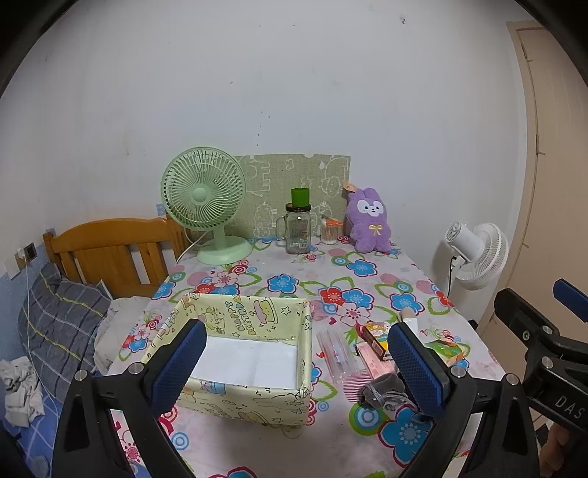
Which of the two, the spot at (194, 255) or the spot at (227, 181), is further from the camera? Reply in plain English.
The spot at (194, 255) is farther.

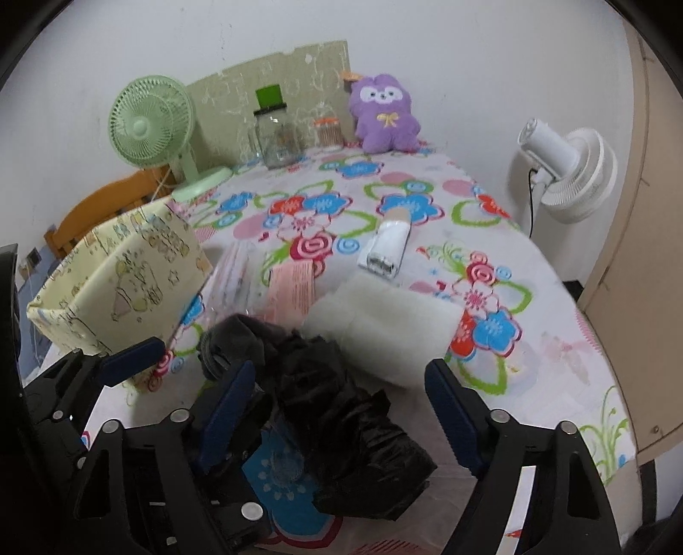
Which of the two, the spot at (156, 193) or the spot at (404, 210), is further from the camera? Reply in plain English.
The spot at (156, 193) is farther.

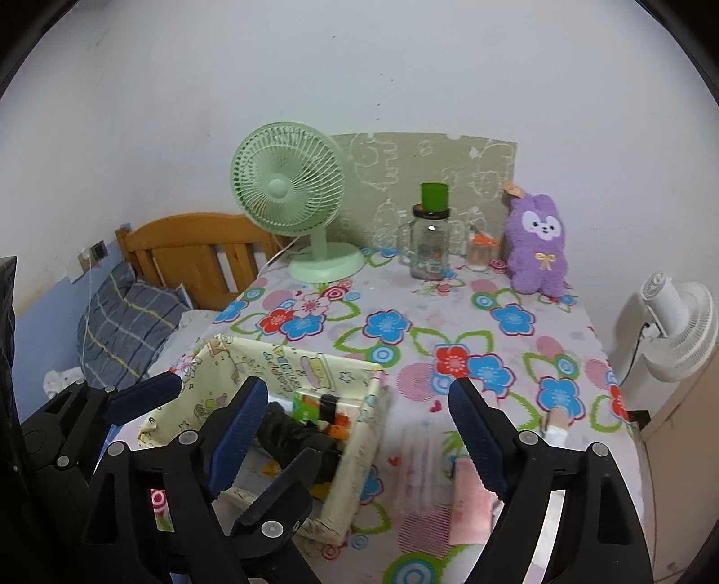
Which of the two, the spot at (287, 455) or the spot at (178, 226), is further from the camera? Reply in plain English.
The spot at (178, 226) is farther.

